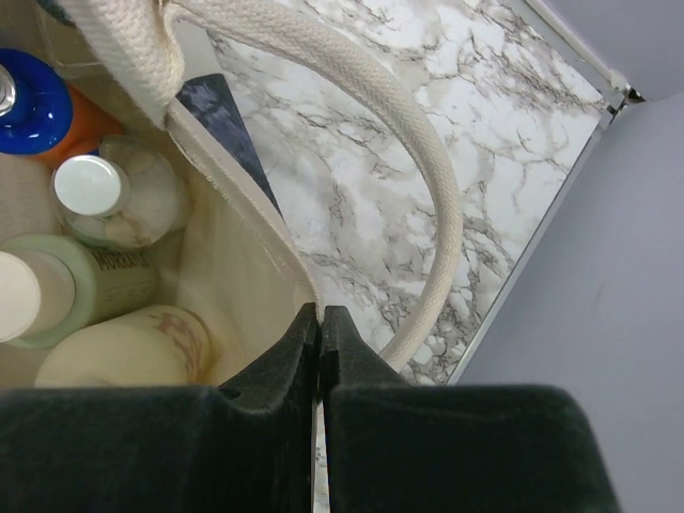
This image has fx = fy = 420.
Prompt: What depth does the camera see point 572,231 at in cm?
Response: 48.3 cm

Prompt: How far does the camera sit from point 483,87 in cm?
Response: 44.8 cm

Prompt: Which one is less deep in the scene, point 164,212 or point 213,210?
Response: point 164,212

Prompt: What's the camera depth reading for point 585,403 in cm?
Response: 36.6 cm

